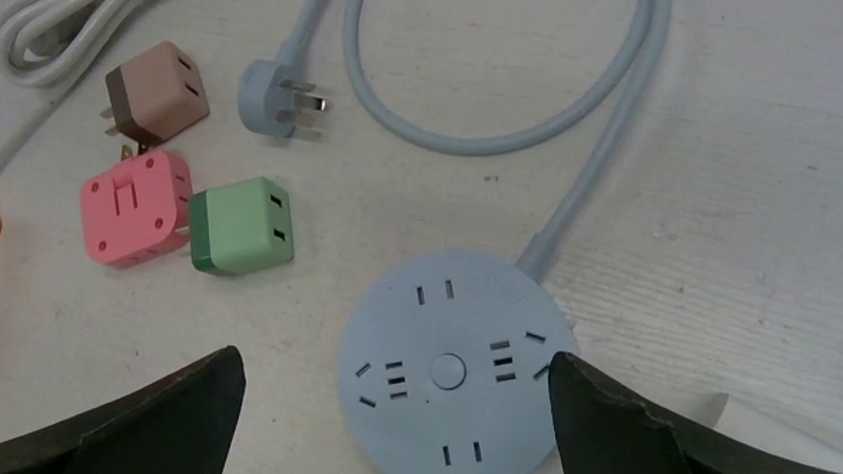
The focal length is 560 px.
(1) If I tell the robot to shift its gripper rightward in the camera frame, will that help it reach the green charger seen at [241, 235]?
Solution: no
(2) Suppose the green charger seen at [241, 235] gets nudged to the left in the picture; would it end up more centred?
Solution: no
